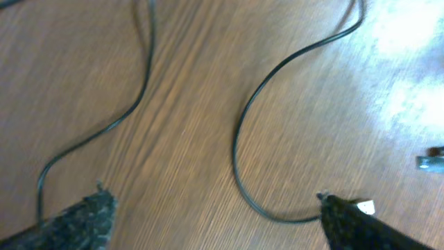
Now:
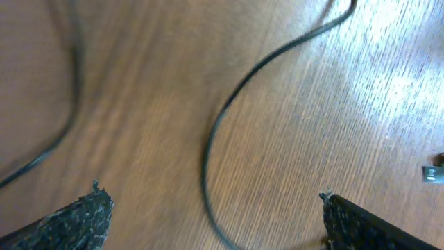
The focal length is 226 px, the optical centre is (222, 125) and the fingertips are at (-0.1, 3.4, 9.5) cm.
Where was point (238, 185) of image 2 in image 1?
[260, 156]
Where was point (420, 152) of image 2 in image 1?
[415, 144]
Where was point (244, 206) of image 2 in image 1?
[264, 173]
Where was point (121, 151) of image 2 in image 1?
[174, 122]
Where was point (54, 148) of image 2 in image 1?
[127, 116]
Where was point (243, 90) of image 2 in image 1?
[270, 82]
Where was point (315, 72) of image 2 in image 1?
[328, 72]
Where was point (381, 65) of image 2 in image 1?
[384, 70]
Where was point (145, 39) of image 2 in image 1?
[199, 40]
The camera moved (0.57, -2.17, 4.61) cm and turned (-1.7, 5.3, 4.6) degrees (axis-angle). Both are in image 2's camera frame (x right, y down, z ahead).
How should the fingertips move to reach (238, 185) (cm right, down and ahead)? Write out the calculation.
Same point in image 1: (260, 156)
Lens distortion: small
Without the rotation = (260, 156) rotated by (1.7, -5.3, -4.6) degrees = (241, 147)
Parallax in y = 147 - 185 = -38 px
Pixels from centre = 147 - 125 = 22 px
Depth = (focal length * move down - pixels from centre * move ahead) / parallax = (226 * (-2.17) - 22 * 4.61) / (-38) = (-490.42 - 101.42) / (-38) = -591.84 / (-38) = 15.6 cm
Right of the camera = (x - centre x) * depth / focal length = (238 - 222) * 15.6 / 226 = 1.1 cm
Down from the camera = (y - centre y) * depth / focal length = (185 - 125) * 15.6 / 226 = 4.1 cm
Offset = (right, down, depth) - fingertips = (1.1, 4.1, 15.6) - (-0.1, 3.4, 9.5) = (1.2, 0.7, 6.1) cm
Between the fingers? no
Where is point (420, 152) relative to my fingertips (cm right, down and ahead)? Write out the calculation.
Same point in image 1: (415, 144)
Lens distortion: small
Without the rotation = (415, 144) rotated by (1.7, -5.3, -4.6) degrees = (382, 123)
Parallax in x = 382 - 420 = -38 px
Pixels from centre = 382 - 222 = 160 px
Depth = (focal length * move right - pixels from centre * move ahead) / parallax = (226 * 0.57 - 160 * 4.61) / (-38) = (128.82 - 737.6) / (-38) = -608.78 / (-38) = 16.0 cm
Right of the camera ~ 14.2 cm
Down from the camera ~ 1.9 cm
Offset = (right, down, depth) - fingertips = (14.2, 1.9, 16.0) - (-0.1, 3.4, 9.5) = (14.3, -1.5, 6.5) cm
Between the fingers? no
